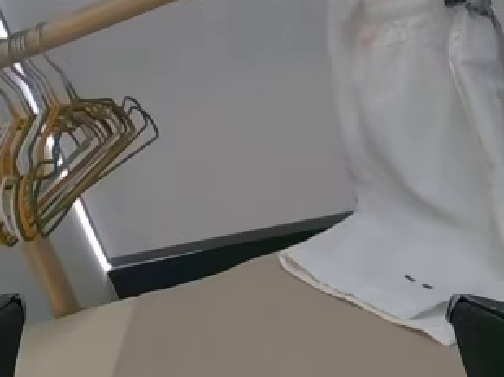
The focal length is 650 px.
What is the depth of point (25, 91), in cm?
73.2
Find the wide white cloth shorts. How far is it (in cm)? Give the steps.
Position in the image: (428, 168)
Edges: (393, 322), (453, 6)
Apparent size = √((453 − 393)² + (322 − 6)²) = 322 px
True size ≈ 27.8 cm
Distance = focal length × true size / apparent size = 650 × 27.8 / 322 = 56.1 cm
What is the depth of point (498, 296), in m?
0.495
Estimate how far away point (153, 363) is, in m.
0.607
